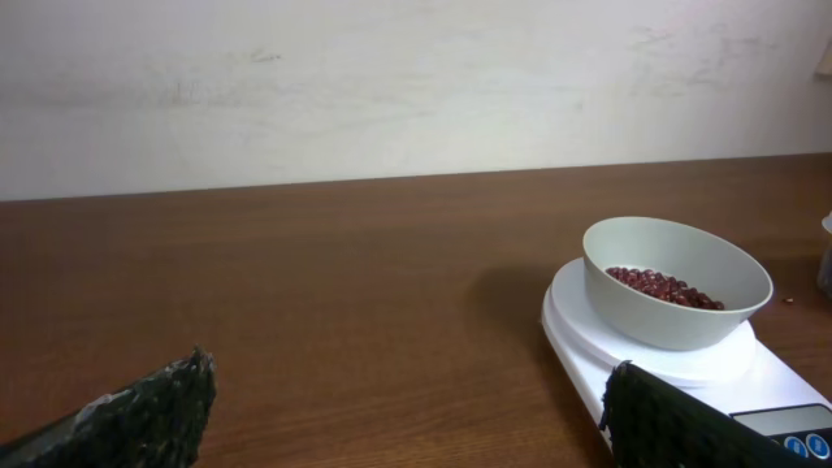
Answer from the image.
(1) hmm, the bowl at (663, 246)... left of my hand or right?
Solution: Going by the photo, right.
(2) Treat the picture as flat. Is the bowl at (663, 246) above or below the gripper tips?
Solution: In the picture, the bowl at (663, 246) is above the gripper tips.
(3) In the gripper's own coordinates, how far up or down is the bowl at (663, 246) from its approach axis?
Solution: You'd move 3.6 inches down.
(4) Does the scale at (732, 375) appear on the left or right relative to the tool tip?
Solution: right
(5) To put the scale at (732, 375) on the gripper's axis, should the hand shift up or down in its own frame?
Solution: The gripper should go down.
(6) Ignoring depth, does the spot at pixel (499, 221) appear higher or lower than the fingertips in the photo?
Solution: The spot at pixel (499, 221) is higher in the photo.
